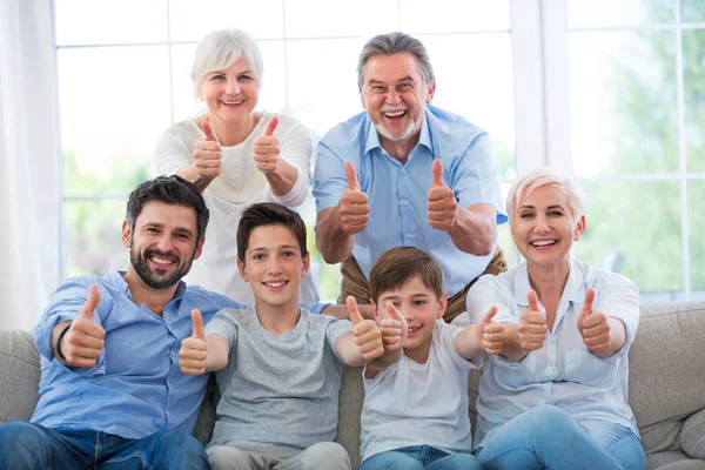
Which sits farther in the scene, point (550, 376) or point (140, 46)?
point (140, 46)

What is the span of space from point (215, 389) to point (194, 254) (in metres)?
0.37

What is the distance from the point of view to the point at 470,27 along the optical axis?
3.36 meters

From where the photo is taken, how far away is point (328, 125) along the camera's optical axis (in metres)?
3.37

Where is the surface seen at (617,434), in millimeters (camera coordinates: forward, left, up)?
(2082, -639, -480)

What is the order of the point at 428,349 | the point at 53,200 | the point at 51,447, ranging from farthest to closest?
1. the point at 53,200
2. the point at 428,349
3. the point at 51,447

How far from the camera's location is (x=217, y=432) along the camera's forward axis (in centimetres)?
217

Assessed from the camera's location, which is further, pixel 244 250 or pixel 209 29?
pixel 209 29

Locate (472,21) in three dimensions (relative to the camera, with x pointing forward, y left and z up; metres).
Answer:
(3.36, -0.47, 0.83)

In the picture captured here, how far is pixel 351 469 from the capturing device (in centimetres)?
207

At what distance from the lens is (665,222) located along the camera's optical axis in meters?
3.34

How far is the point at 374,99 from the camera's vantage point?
2.58 meters

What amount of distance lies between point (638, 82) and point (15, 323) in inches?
98.5

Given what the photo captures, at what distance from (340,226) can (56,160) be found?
1439 mm

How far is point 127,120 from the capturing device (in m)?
3.45

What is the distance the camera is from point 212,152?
2.37 meters

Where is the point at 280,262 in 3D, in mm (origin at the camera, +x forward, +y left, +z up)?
(2254, 189, -72)

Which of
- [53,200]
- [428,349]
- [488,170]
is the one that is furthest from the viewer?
[53,200]

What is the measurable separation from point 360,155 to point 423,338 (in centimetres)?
72

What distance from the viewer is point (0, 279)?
308 centimetres

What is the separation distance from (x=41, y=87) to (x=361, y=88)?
1.43 meters

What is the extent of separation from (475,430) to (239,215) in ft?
3.16
